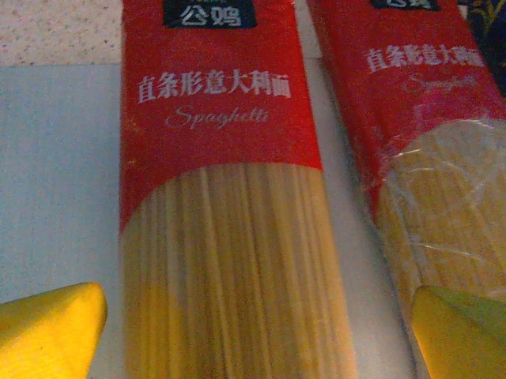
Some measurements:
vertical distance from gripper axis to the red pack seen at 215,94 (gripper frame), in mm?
Target offset 51 mm up.
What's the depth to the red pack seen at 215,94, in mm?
Depth: 119 mm.
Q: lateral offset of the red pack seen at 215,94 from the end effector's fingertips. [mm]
17 mm left, more or less.
